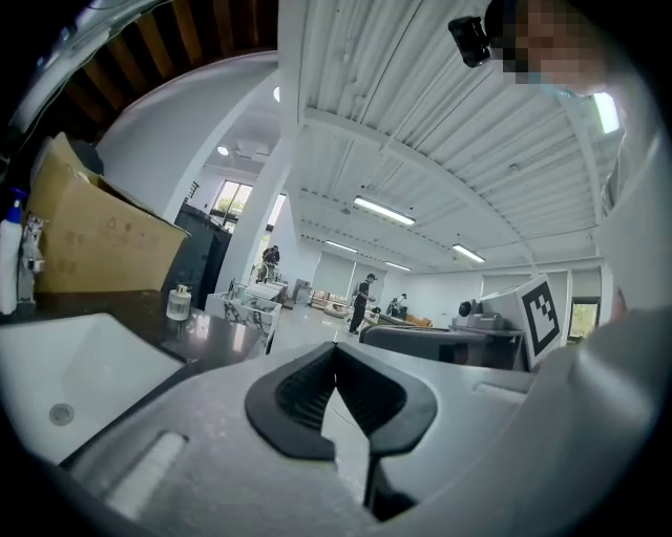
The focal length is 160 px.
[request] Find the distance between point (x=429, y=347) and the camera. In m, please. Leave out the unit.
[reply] 0.105
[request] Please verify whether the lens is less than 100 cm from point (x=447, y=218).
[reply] No
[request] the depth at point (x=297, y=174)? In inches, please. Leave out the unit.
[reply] 98.0
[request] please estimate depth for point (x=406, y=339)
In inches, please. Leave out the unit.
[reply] 4.6
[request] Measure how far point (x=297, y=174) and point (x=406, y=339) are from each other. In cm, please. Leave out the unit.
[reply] 298.4
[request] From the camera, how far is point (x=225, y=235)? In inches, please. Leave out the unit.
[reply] 59.2
